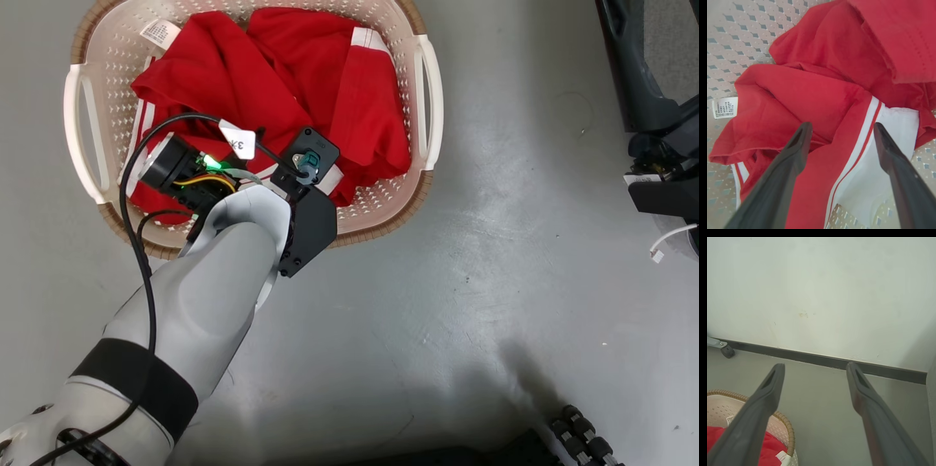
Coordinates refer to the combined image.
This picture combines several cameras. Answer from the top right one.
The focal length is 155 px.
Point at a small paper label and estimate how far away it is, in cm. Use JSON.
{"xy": [724, 108], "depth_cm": 20.6}
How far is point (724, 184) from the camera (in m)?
0.172
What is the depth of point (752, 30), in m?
0.167
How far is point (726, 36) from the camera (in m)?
0.151
